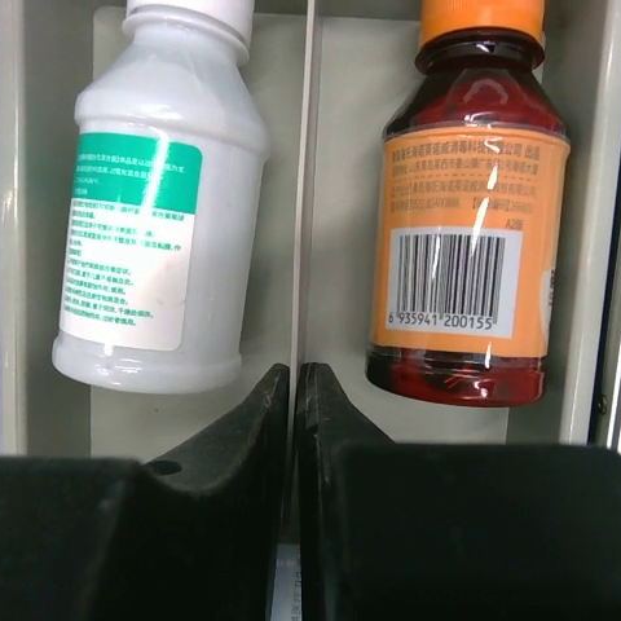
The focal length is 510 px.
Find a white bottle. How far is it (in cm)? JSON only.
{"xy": [174, 135], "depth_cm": 10.7}
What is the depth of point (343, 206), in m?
0.155
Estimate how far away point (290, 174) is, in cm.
15.4
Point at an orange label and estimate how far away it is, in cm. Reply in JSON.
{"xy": [470, 216], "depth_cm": 11.4}
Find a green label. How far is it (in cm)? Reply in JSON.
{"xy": [139, 171], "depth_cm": 10.7}
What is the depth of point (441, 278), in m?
0.117
